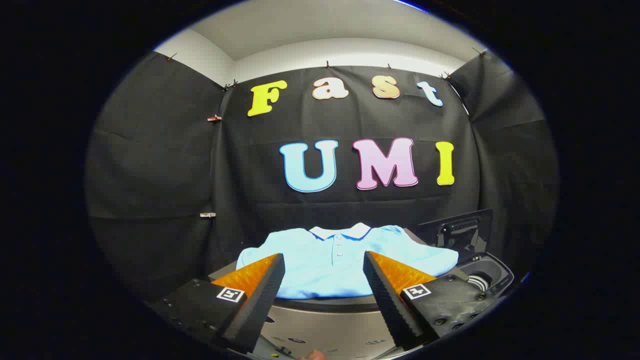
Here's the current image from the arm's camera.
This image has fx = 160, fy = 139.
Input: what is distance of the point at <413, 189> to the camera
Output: 83.5 centimeters
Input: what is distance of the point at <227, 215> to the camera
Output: 87.4 centimeters
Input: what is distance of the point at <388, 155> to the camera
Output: 85.8 centimeters
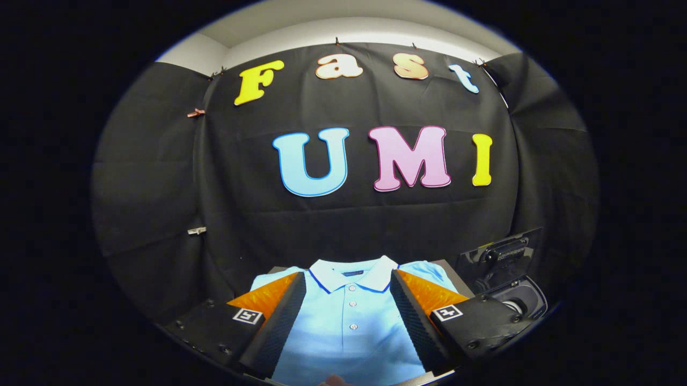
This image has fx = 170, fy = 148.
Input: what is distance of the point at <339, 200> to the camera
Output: 74.4 centimeters
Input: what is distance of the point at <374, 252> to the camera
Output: 77.0 centimeters
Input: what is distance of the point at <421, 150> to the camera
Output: 70.4 centimeters
